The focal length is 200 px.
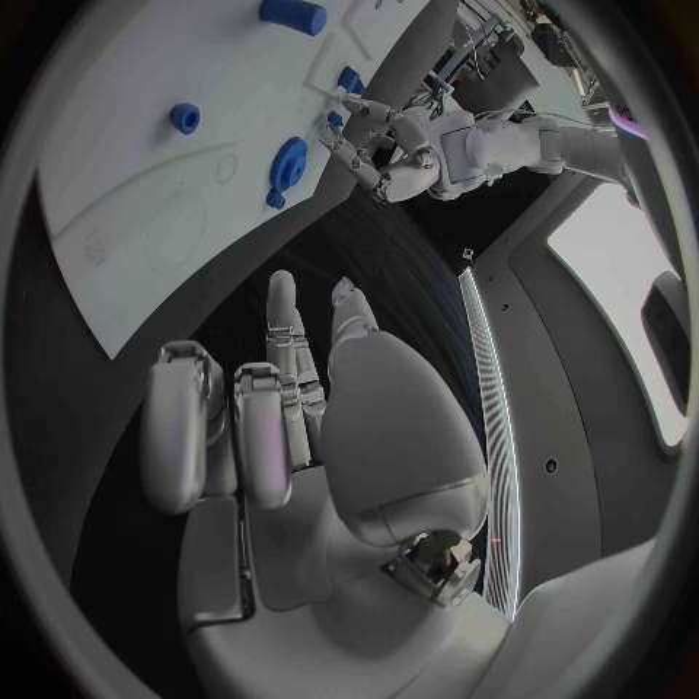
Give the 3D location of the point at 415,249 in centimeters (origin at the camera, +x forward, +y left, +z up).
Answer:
(171.7, -68.7, 75.8)

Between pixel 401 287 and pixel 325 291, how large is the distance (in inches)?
24.59

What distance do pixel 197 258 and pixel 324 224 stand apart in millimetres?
913

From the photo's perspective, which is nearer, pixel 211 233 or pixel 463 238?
pixel 211 233

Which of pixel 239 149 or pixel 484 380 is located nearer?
pixel 239 149

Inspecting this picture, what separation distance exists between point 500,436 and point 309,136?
1830 mm

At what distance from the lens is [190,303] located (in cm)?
20.7

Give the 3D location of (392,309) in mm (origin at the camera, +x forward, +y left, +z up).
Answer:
(1047, -266, 172)

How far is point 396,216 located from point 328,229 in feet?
3.77

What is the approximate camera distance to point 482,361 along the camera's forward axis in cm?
166.7

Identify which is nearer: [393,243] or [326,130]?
[326,130]

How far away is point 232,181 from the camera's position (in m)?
0.15

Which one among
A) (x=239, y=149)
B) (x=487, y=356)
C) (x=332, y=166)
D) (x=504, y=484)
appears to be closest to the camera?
(x=239, y=149)

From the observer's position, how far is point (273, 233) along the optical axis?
327mm

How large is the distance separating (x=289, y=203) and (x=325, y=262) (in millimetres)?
572

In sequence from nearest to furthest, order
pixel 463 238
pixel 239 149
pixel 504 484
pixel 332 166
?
pixel 239 149, pixel 332 166, pixel 504 484, pixel 463 238

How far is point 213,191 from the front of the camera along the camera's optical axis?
0.435ft

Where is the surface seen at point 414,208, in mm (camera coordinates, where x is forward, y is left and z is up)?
(2054, -848, 1348)

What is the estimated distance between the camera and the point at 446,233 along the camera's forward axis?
2160 mm

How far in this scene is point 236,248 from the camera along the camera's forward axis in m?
0.24

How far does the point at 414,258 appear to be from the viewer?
1.59 metres

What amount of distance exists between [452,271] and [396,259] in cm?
161.3

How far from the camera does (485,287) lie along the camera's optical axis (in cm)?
193.9
